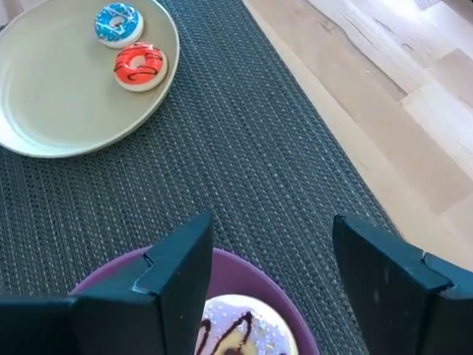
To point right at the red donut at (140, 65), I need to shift 4.4 in to the left and 1.9 in up.
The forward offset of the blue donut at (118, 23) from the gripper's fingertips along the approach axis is 10.0 in.
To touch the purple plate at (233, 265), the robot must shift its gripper 0.9 in to the left, 3.0 in down and 3.5 in forward.
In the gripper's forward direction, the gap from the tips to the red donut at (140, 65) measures 8.5 in.
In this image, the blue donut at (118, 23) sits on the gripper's left.
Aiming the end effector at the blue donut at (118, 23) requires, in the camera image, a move up.
